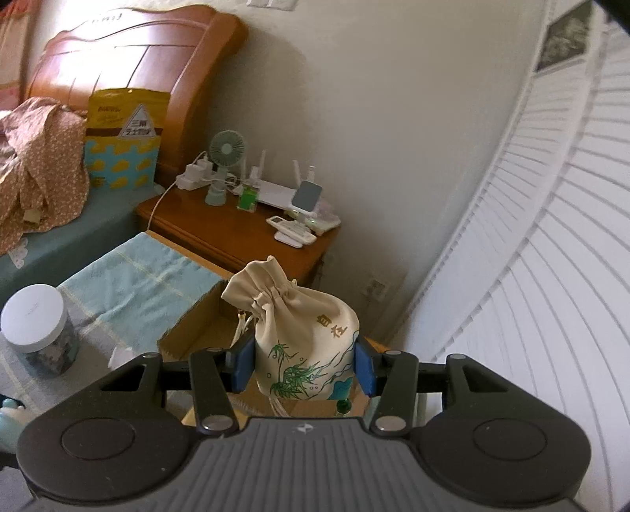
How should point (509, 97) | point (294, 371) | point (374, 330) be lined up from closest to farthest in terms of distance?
1. point (294, 371)
2. point (509, 97)
3. point (374, 330)

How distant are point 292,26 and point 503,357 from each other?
98.5cm

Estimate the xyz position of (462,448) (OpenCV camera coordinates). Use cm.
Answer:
(3.1, 3.5, 4.4)

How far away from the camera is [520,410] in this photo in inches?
1.98

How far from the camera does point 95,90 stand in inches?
31.99

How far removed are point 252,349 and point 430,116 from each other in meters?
0.83

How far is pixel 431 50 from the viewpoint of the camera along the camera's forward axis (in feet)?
1.96

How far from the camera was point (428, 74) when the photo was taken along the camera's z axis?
63.7 centimetres

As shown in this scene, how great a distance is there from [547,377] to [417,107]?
0.77 m

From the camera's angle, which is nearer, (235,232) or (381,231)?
(235,232)

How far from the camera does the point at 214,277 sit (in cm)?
46.7

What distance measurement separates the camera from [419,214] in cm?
83.4

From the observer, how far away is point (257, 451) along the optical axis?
0.05 metres

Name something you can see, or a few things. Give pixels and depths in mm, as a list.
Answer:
- small fan (225, 152): 719 mm

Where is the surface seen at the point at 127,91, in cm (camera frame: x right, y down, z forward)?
(-48.1, -48.3, 57.6)

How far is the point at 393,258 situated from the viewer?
3.059 ft

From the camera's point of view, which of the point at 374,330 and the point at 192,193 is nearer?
the point at 192,193

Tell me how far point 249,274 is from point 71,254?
67.3 cm
